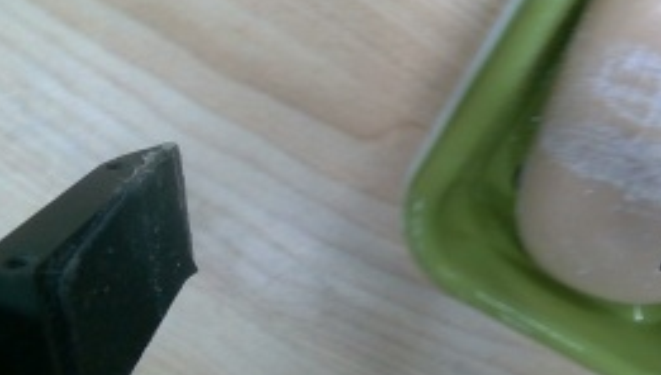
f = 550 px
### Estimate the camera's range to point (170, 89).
0.164 m.

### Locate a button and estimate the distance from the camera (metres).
I can't see the button here.

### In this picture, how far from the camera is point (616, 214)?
I'd estimate 0.120 m.

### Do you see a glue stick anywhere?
nope

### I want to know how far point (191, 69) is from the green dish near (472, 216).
roughly 0.089 m

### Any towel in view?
nope

